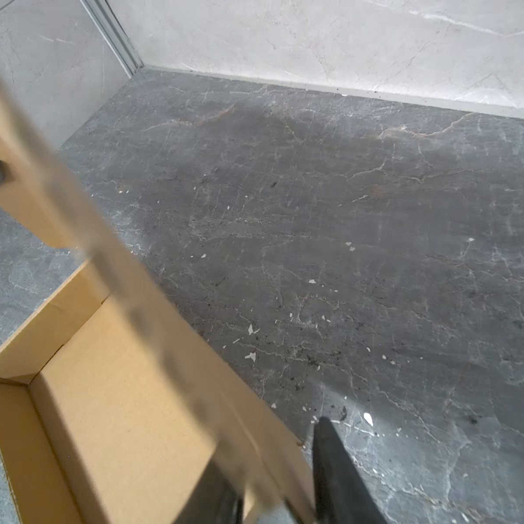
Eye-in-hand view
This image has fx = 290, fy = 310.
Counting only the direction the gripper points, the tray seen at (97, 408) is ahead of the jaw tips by 13 cm.
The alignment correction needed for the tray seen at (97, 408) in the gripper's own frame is 18 cm to the left and 15 cm down.
